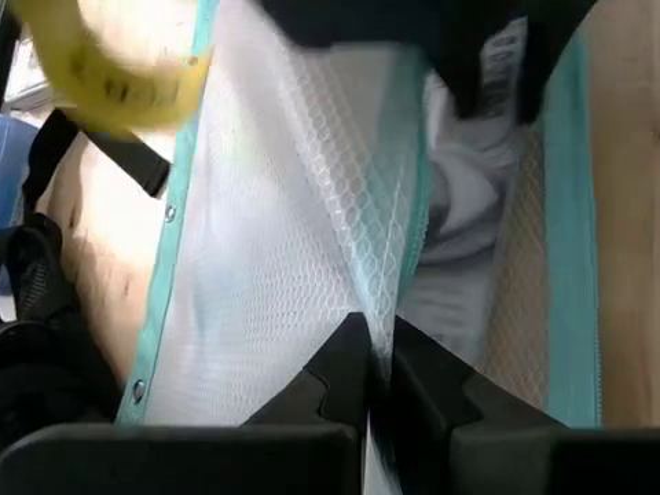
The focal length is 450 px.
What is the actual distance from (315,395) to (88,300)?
0.30 m

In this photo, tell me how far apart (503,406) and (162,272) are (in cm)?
25.2

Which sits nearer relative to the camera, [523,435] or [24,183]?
[523,435]

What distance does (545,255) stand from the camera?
0.535ft

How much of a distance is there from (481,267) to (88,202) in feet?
1.00

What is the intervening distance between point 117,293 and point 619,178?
0.29 metres

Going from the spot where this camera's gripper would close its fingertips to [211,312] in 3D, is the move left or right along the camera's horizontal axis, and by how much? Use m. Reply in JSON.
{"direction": "left", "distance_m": 0.075}

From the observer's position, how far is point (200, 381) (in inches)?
9.36

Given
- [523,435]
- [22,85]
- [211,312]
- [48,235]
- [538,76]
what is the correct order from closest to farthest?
[523,435], [538,76], [211,312], [48,235], [22,85]

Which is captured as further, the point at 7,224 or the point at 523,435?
the point at 7,224

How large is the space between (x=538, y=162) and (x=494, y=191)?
2.0cm

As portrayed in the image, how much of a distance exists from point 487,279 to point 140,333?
0.21m

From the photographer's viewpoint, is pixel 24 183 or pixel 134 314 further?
pixel 24 183

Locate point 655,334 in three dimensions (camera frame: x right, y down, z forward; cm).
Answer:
(10.7, 2.9, 14.4)

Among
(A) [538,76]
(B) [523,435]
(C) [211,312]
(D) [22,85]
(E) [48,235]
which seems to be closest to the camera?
(B) [523,435]

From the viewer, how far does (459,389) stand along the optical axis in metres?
0.07

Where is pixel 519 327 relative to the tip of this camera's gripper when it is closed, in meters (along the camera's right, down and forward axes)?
(0.059, 0.010, 0.053)

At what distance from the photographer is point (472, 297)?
16.9 centimetres

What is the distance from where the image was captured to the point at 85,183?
354 mm

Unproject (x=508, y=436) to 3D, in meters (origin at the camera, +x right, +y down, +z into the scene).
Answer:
(0.017, 0.019, 0.043)

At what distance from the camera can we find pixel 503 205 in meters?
0.17

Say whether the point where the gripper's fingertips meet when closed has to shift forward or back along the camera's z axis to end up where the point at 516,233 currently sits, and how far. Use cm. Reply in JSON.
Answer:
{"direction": "forward", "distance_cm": 5.8}

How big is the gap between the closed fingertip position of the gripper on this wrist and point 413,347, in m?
0.03

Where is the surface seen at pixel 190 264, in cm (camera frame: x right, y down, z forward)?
(-8.2, 1.0, 26.2)

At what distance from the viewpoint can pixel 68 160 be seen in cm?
37.7

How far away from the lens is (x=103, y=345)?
29.3 centimetres

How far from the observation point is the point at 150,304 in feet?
0.91
